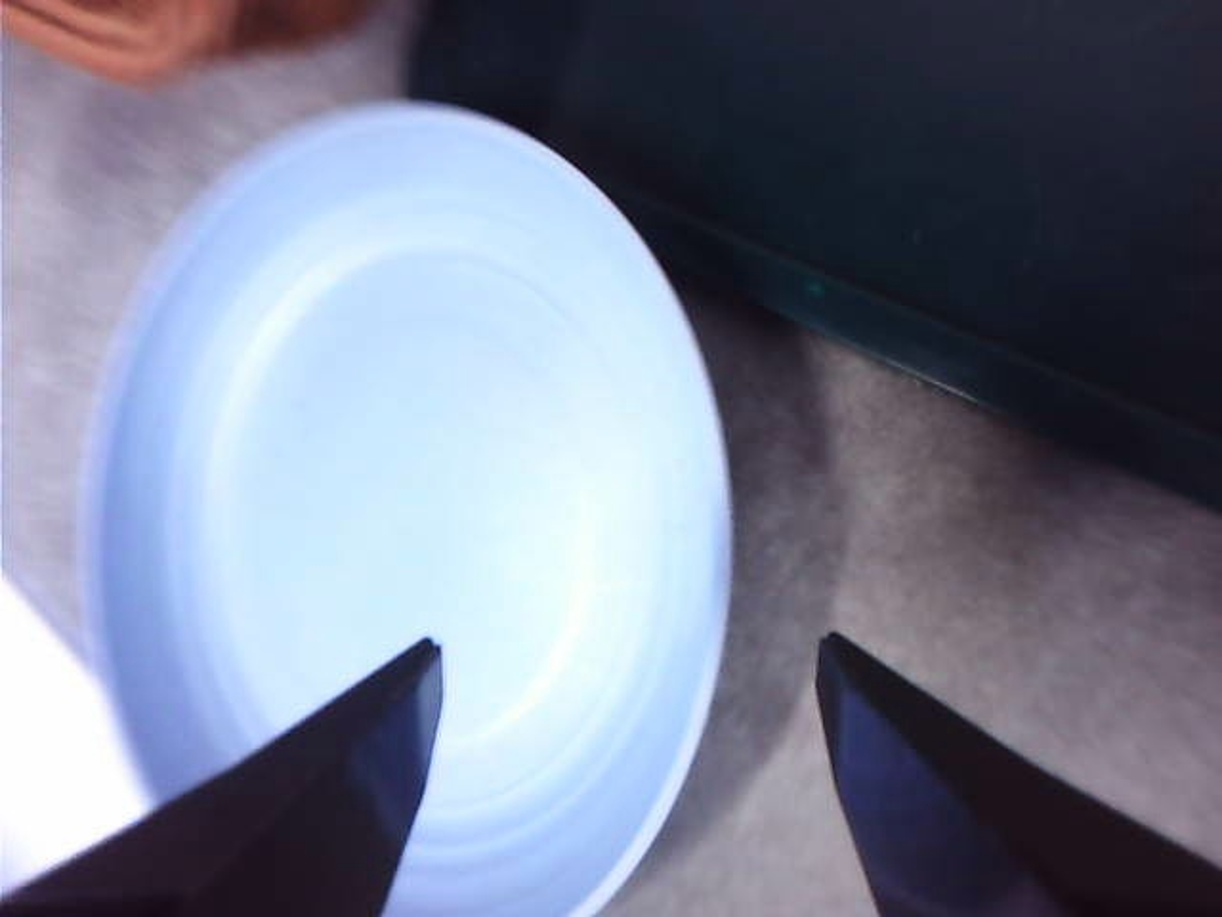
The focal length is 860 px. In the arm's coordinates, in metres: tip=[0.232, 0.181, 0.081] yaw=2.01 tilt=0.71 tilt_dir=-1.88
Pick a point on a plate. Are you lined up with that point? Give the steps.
Plate: at (384, 497)
Spot straight below the gripper: (784, 627)
Gap right in the image ≈ -0.109 m
Gap up in the image ≈ 0.027 m
Image right, in the arm's axes = (cos(yaw), sin(yaw)) = (cos(2.01), sin(2.01)) = (-0.425, 0.905)
Image up, in the arm's axes = (-sin(yaw), cos(yaw)) = (-0.905, -0.425)
Move = gap right × image right + gap up × image up = -0.109 × (-0.425, 0.905) + 0.027 × (-0.905, -0.425) = (0.022, -0.110) m
Goal = tip + move = (0.232, 0.181) + (0.022, -0.110) = (0.254, 0.071) m
Distance to move = √(0.022² + (-0.110)²) = 0.112 m
Lined up (within 0.02 m)? 0.112 ≥ 0.02, so no
